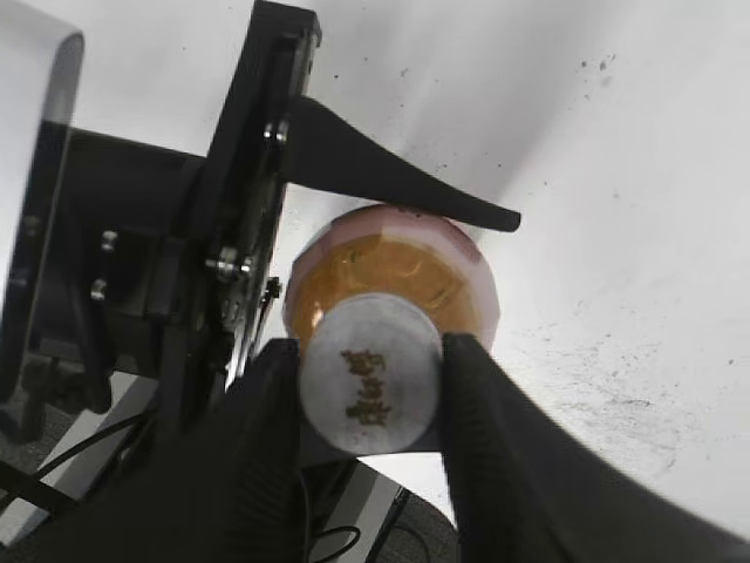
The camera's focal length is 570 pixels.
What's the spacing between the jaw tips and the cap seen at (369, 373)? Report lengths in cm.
1.2 cm
